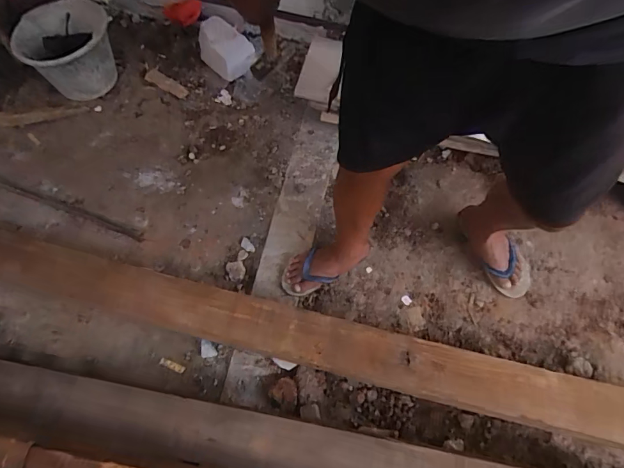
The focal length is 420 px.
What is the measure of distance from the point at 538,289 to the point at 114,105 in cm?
145.7

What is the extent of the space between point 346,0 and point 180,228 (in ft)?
3.17

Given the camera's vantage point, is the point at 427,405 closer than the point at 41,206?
Yes

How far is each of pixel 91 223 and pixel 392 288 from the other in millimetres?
892

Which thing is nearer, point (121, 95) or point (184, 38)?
point (121, 95)

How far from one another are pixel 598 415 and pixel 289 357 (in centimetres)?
68.2

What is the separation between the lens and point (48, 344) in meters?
1.06

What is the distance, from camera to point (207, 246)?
123.6cm

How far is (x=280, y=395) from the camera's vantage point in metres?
1.02

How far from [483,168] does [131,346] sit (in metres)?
1.18

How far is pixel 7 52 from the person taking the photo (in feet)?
5.42

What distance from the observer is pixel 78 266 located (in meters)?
1.11

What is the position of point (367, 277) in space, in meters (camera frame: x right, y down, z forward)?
(0.155, 0.124, 1.207)

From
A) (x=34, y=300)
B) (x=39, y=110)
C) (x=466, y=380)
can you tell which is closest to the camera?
(x=466, y=380)

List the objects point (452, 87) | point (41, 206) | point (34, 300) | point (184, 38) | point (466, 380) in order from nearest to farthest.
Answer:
point (452, 87), point (466, 380), point (34, 300), point (41, 206), point (184, 38)

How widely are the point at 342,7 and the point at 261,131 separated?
0.52 metres

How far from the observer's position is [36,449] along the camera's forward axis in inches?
31.44

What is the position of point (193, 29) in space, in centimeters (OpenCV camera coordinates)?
(-44.7, -76.8, 157.9)

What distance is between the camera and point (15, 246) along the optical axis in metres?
1.08

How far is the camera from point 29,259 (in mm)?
1077

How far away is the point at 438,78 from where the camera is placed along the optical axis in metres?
0.57

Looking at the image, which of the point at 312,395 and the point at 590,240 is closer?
the point at 312,395

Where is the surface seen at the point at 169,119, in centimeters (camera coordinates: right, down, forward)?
(-48.8, -38.9, 142.6)
